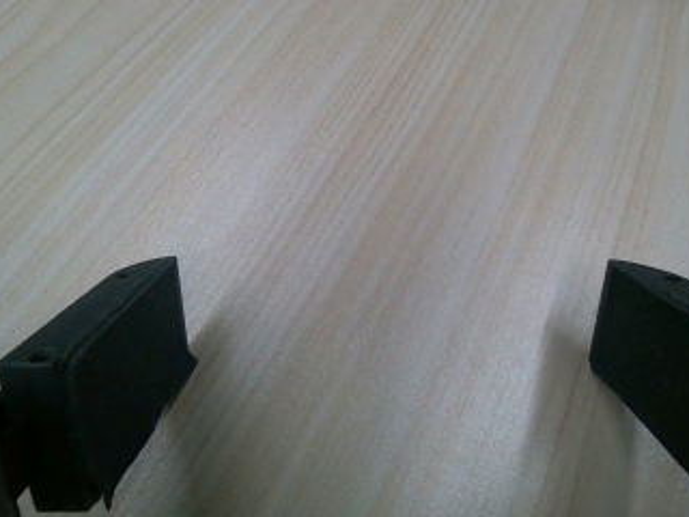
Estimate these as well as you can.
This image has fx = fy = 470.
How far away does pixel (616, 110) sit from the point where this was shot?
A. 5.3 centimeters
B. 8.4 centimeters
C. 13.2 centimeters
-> C
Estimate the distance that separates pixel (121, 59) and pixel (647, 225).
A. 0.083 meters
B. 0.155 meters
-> B
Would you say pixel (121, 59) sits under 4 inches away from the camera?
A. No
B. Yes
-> A
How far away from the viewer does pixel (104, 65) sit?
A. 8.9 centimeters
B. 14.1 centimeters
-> B
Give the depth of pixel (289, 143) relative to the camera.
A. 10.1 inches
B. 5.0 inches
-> B
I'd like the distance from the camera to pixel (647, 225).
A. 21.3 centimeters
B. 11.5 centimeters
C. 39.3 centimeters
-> B
